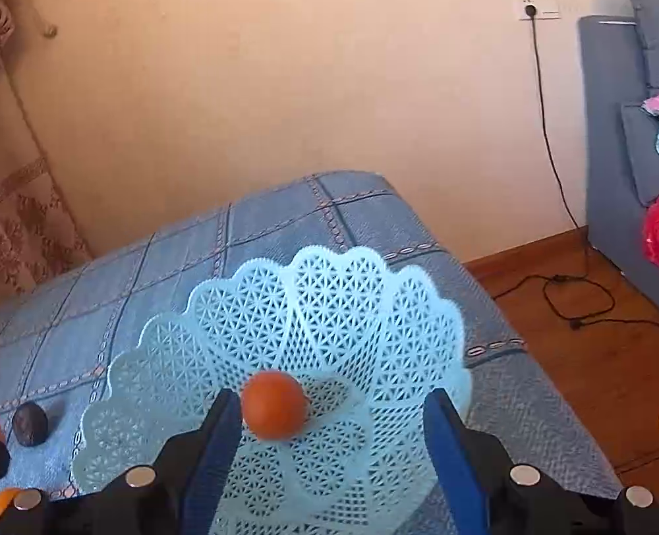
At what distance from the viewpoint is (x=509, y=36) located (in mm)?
1000

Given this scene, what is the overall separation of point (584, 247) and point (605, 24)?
871mm

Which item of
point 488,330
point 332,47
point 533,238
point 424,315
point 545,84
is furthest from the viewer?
point 533,238

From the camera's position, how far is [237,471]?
7.96 inches

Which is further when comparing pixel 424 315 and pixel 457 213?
pixel 457 213

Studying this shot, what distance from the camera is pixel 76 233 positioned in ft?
3.512

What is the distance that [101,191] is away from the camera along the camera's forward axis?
107.4 centimetres

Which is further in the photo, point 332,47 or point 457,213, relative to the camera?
point 457,213

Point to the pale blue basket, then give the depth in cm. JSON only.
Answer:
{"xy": [215, 326], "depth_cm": 27.3}

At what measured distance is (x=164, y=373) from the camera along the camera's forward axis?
250 mm

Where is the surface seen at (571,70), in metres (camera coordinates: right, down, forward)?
(0.801, -0.675, 1.061)

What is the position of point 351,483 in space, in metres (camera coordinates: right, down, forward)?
(0.011, 0.107, 0.182)

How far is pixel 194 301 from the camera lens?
27.2cm

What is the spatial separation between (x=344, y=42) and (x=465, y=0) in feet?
1.269

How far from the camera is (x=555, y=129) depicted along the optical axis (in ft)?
3.824

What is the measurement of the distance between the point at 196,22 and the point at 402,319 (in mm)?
1034

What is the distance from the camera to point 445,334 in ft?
0.610

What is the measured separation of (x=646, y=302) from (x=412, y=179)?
36.20 inches
